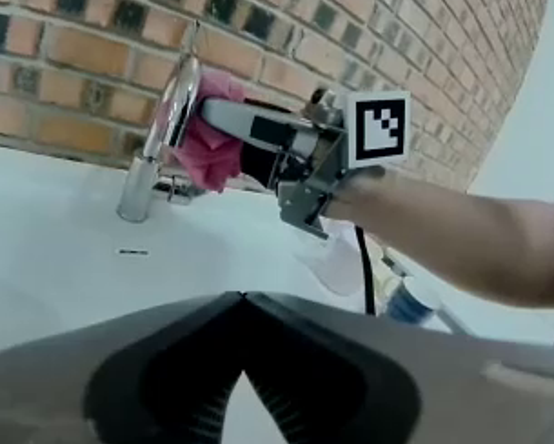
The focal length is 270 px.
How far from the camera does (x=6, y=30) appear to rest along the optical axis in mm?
182

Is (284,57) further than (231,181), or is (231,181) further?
(231,181)

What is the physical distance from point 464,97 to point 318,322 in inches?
36.26

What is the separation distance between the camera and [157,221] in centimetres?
41.0

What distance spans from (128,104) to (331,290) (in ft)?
1.515

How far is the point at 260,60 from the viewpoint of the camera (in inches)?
15.07

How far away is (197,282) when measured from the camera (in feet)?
1.299

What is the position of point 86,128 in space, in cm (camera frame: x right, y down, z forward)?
(-27.8, -12.6, 32.3)

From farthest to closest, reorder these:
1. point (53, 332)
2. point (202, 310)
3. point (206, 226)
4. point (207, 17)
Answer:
point (206, 226), point (207, 17), point (53, 332), point (202, 310)

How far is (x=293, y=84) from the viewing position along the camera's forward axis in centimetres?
43.7

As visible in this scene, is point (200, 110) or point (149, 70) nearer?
point (200, 110)

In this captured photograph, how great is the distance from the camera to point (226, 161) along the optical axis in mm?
269

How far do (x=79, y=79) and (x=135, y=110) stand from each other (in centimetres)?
9.4

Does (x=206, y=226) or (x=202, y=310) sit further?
(x=206, y=226)

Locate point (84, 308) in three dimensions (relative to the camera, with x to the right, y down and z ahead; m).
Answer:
(-0.222, 0.115, 0.285)

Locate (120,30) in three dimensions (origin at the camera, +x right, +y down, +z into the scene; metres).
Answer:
(-0.201, -0.244, 0.260)

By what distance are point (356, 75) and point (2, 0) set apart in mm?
595

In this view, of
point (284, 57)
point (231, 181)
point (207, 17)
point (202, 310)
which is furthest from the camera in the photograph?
point (231, 181)

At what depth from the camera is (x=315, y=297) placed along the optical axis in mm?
497

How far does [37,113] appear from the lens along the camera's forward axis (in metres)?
0.273

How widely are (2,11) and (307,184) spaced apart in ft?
1.397

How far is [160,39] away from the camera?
293 mm

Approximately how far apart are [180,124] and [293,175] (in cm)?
12.1
